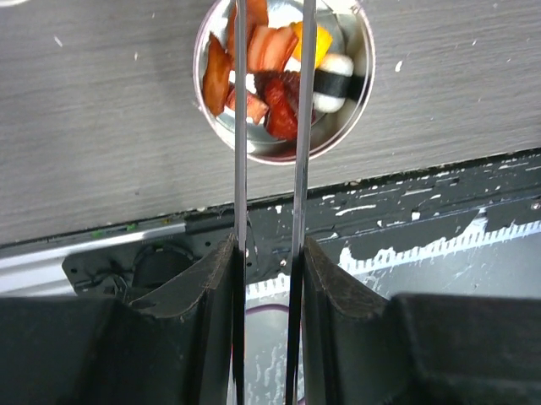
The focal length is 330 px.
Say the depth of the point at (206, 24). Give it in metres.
0.212 m

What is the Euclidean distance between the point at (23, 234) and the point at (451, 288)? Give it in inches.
21.7 in

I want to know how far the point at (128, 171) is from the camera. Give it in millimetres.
313 mm

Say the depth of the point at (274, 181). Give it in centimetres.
35.1 cm

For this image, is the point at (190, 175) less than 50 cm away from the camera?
Yes

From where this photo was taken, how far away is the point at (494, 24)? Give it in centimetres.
31.7 cm

